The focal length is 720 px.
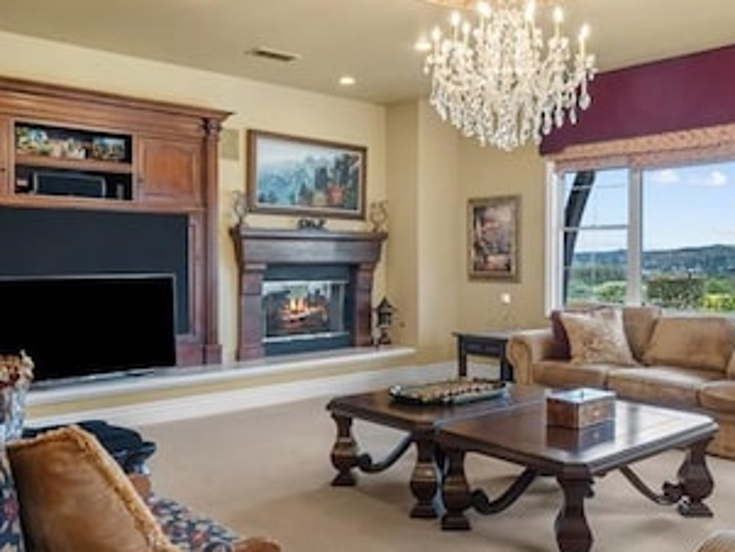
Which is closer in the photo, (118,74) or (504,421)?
(504,421)

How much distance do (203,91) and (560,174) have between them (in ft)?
11.0

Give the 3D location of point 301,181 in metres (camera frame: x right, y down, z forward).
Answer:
(-0.60, -0.91, 7.08)

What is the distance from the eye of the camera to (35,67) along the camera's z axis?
18.6ft

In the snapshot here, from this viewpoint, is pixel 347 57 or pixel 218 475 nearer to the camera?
pixel 218 475

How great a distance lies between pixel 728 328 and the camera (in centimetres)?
497

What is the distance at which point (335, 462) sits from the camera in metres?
4.11

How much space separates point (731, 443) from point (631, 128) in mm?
2800

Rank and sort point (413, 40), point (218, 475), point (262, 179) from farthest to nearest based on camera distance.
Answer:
1. point (262, 179)
2. point (413, 40)
3. point (218, 475)

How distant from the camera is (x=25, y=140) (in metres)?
5.65

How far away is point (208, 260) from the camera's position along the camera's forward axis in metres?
6.39

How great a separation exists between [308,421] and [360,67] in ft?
9.70

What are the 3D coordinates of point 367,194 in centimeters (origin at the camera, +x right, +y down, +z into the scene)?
(3, -86, 758)

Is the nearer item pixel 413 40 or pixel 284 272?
pixel 413 40

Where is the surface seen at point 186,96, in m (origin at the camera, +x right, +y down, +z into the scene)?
(-1.51, -1.54, 6.41)

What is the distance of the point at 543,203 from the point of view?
6.78m

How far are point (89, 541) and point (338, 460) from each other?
101 inches

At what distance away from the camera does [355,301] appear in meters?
7.50

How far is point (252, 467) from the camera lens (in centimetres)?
453

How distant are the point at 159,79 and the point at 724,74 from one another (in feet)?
15.0

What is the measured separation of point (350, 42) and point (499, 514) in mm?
3590

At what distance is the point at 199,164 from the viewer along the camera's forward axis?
6323mm

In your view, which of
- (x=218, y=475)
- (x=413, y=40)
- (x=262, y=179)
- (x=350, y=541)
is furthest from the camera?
(x=262, y=179)
